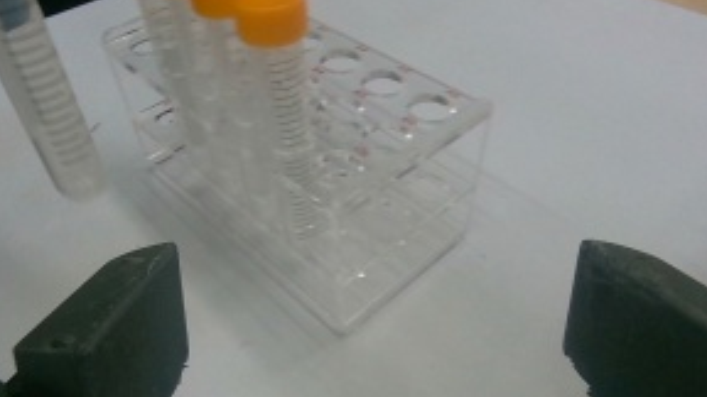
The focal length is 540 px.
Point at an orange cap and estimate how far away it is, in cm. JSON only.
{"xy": [276, 20], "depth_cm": 14.5}
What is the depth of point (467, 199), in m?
0.265
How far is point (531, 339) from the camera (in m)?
0.217
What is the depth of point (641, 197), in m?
0.264
